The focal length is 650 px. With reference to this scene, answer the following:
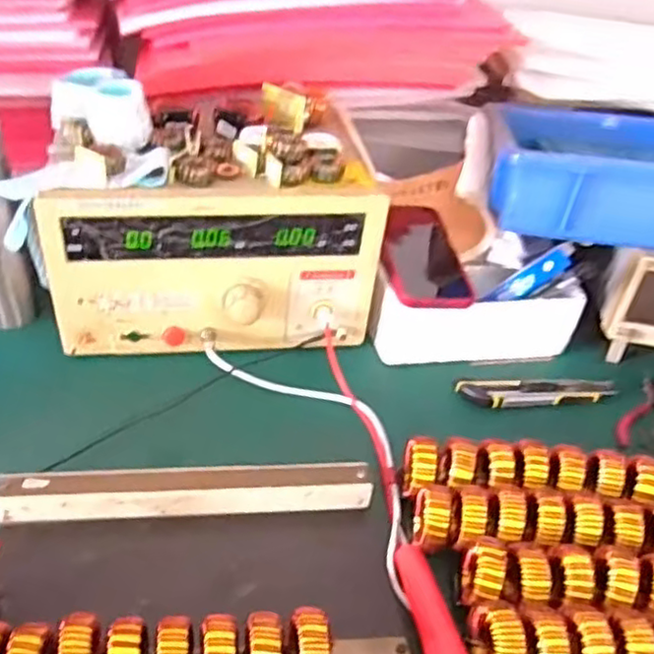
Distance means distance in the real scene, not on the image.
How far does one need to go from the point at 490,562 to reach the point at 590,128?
616mm

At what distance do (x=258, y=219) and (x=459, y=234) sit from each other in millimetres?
265

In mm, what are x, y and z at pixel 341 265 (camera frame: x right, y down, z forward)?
(9, -51, 669)

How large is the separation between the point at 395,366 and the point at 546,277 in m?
0.173

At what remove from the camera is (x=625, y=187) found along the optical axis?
2.203 feet

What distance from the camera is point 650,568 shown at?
1.490 feet

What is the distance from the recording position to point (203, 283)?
648mm

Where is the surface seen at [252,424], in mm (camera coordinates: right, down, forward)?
(-71, 93, 596)

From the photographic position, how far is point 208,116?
0.748 m

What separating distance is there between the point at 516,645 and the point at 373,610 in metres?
0.098

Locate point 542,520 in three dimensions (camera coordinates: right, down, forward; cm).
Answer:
(16.0, 14.9, 49.3)

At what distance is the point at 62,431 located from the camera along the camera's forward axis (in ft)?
1.835

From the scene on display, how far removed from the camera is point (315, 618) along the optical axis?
1.217 feet

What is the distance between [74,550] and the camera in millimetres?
461

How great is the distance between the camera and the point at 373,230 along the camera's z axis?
659 millimetres

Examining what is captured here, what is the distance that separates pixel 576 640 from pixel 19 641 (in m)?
0.343

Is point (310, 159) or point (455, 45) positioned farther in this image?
point (455, 45)

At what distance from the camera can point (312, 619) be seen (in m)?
0.370

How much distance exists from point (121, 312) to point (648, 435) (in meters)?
0.518
